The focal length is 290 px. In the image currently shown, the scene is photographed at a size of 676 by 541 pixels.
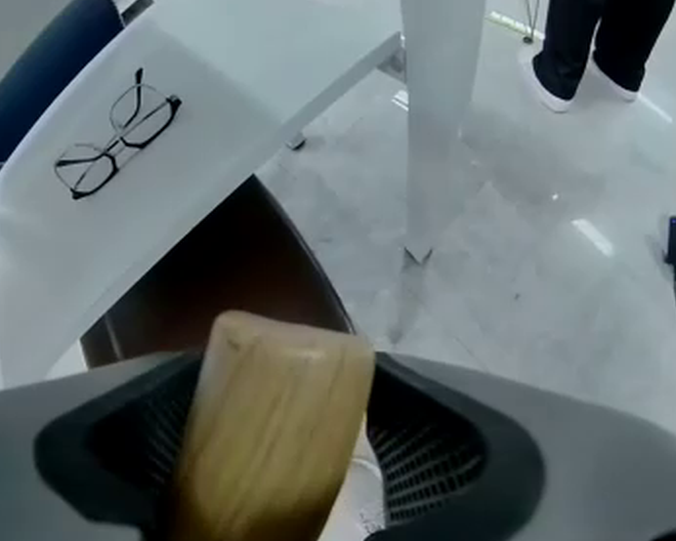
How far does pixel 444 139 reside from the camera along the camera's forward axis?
0.839ft

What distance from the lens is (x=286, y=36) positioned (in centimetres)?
19.9

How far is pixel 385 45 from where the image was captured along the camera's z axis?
180 mm

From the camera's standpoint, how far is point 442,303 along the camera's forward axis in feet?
2.208

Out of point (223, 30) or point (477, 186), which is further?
point (477, 186)

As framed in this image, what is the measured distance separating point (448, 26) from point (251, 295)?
0.321 metres

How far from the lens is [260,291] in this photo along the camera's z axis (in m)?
0.341

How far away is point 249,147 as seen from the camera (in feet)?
0.598

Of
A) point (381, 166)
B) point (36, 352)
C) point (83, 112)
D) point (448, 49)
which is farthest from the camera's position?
point (381, 166)

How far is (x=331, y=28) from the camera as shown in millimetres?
190

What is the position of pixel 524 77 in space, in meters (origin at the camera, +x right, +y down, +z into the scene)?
(0.595, -0.550, 0.725)

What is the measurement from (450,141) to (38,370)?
0.442m

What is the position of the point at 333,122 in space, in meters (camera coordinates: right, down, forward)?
(-0.004, -0.452, 0.833)

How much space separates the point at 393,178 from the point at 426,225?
0.998ft

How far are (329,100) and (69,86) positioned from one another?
0.476 meters

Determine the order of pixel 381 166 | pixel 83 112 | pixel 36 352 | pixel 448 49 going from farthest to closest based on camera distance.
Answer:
pixel 381 166 → pixel 83 112 → pixel 36 352 → pixel 448 49

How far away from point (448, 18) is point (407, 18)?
32mm

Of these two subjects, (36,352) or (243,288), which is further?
(243,288)

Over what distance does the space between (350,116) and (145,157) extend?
75.5cm

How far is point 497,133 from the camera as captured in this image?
2.362ft

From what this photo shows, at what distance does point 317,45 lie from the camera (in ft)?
0.620

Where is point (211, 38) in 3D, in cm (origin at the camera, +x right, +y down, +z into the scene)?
(-12.3, -23.7, 22.5)

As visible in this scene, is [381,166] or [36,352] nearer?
[36,352]
